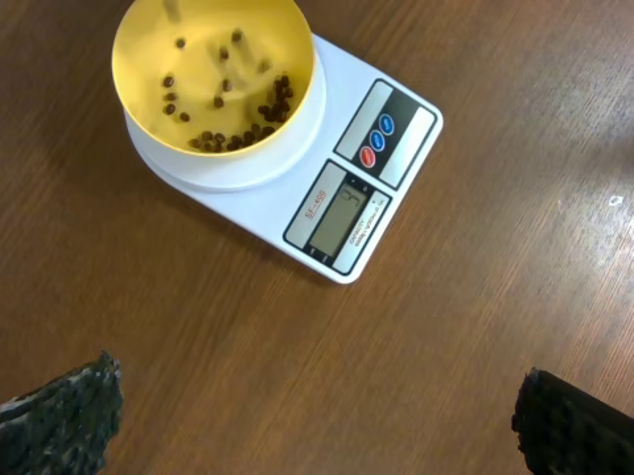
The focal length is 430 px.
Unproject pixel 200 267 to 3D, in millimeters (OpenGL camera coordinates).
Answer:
(-88, -22, -324)

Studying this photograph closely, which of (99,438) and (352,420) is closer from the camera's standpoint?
(99,438)

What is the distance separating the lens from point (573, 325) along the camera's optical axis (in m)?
0.322

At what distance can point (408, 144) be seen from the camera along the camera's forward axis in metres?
0.320

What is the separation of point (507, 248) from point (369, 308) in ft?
0.386

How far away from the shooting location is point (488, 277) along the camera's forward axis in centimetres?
32.5

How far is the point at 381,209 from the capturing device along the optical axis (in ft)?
1.033

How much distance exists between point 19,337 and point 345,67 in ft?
1.025

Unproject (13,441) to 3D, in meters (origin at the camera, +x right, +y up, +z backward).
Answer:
(-0.046, -0.031, -0.065)

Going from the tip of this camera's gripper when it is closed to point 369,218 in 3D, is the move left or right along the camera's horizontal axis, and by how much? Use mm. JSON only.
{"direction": "right", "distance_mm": 37}

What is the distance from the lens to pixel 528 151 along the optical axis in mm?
338

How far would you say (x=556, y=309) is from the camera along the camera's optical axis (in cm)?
32.3

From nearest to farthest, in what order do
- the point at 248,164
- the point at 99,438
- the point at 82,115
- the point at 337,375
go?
the point at 99,438, the point at 248,164, the point at 337,375, the point at 82,115

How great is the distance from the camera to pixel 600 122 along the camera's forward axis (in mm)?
342

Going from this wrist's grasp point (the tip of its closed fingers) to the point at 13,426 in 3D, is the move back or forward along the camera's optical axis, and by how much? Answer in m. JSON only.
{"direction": "back", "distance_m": 0.030}

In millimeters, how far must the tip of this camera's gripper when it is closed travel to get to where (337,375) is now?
230

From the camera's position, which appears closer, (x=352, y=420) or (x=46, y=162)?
(x=352, y=420)

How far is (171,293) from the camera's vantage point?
1.053 feet

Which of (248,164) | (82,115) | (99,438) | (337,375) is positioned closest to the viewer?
(99,438)

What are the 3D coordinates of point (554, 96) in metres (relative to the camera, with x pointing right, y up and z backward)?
(0.194, 0.115, -0.344)

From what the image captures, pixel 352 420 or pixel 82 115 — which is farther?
pixel 82 115

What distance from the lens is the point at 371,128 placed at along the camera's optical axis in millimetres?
317

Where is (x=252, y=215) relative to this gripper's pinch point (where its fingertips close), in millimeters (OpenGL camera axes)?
(-46, 49, -210)

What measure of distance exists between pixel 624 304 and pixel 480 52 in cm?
23.0

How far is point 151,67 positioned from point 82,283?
6.47 inches

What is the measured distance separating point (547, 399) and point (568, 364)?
0.279m

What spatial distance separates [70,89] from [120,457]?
282 millimetres
